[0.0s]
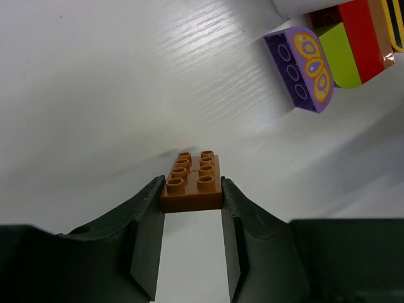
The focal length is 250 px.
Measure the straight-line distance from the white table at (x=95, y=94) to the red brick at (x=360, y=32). 7.2in
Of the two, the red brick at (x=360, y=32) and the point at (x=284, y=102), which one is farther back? the point at (x=284, y=102)
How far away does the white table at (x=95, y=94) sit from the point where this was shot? 6.7in
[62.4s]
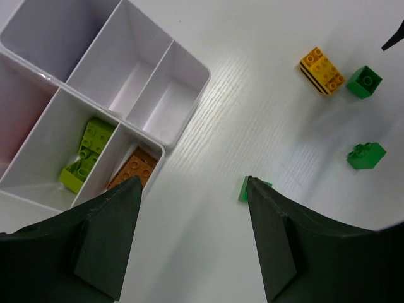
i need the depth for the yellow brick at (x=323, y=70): 13.2in
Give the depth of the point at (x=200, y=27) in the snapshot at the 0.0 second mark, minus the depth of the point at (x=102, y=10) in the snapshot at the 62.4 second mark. -3.2in
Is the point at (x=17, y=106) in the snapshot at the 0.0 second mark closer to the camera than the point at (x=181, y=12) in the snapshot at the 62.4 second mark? yes
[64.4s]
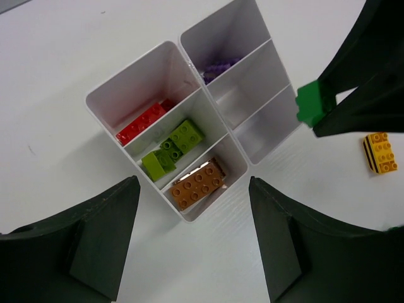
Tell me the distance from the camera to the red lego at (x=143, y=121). 11.4in
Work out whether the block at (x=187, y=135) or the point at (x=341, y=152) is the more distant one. the point at (x=341, y=152)
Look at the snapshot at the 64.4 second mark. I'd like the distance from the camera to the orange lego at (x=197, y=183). 12.1in
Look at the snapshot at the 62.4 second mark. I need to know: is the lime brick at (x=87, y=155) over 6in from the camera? yes
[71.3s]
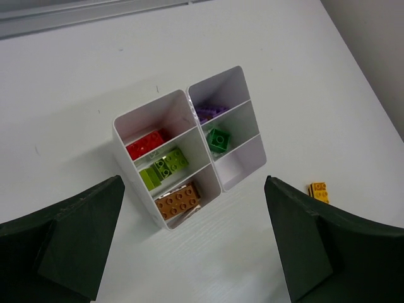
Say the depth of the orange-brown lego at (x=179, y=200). 14.6in
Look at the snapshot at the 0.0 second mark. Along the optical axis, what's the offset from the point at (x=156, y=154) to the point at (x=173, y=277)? 1.7in
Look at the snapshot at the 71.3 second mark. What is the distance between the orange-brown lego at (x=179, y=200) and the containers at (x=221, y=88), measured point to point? 7.3in
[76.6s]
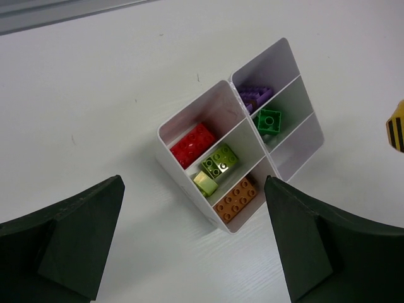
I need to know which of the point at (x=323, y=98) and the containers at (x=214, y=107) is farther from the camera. the point at (x=323, y=98)
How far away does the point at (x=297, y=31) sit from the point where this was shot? 18.3in
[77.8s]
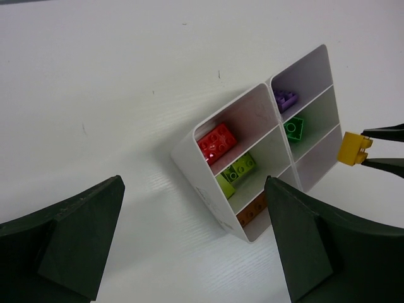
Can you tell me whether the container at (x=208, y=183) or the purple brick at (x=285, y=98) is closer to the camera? the container
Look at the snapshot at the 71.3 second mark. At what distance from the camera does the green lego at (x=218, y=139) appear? 17.1in
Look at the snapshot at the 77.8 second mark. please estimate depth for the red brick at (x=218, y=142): 12.4in
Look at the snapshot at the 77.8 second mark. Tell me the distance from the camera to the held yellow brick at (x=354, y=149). 10.5in
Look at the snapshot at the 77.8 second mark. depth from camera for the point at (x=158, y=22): 14.2in
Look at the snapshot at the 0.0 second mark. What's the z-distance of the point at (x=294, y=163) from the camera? 8.7in
